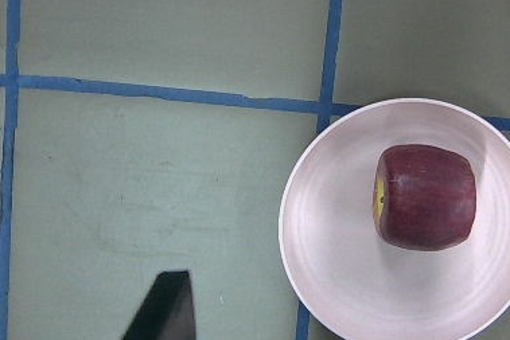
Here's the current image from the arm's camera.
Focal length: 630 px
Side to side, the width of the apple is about 3 inches.
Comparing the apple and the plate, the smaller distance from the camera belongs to the apple.
